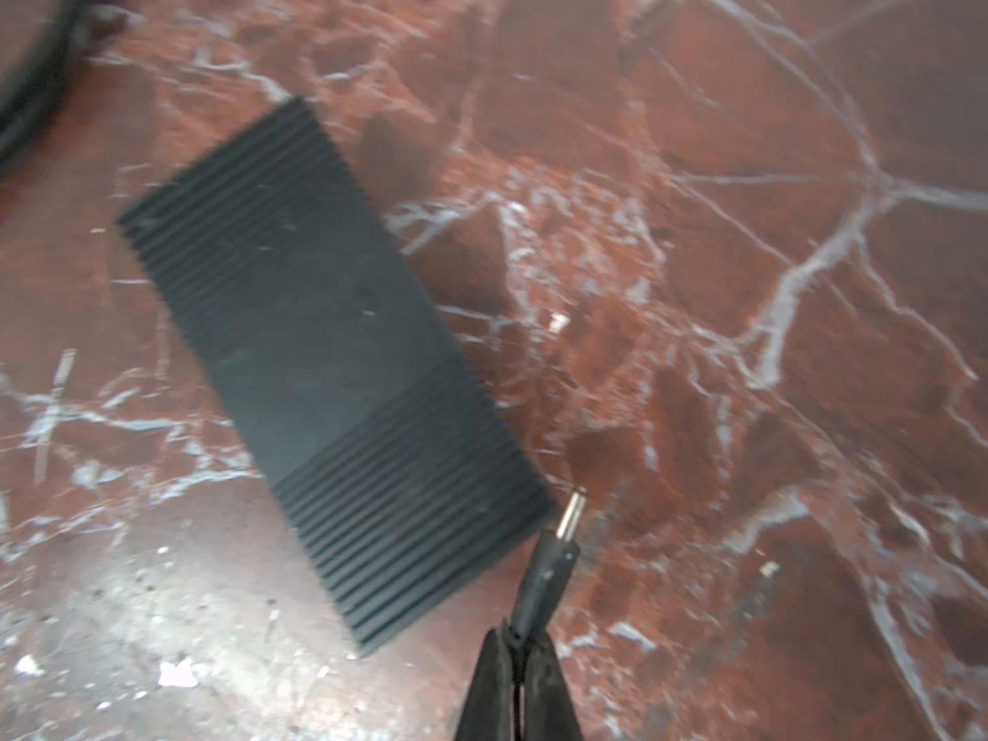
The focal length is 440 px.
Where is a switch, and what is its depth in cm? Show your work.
Location: (335, 367)
Edge pixels: (202, 157), (463, 585)
Size in pixels = √((463 − 202)² + (585 − 157)²) = 501 px
Physical size ≈ 13.9 cm
Depth = focal length × physical size / size in pixels = 440 × 13.9 / 501 = 12.2 cm
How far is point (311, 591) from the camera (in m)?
0.146
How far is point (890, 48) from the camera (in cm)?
15.8
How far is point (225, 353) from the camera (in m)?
0.128
